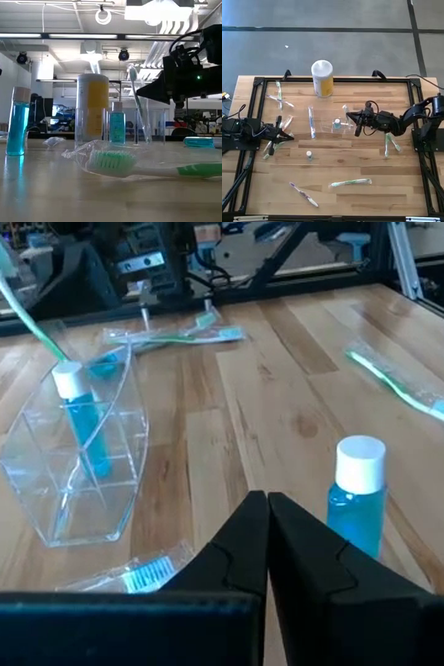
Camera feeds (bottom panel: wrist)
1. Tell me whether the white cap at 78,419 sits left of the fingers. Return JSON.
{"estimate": true}
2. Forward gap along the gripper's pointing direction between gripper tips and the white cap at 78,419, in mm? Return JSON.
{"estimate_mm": 209}
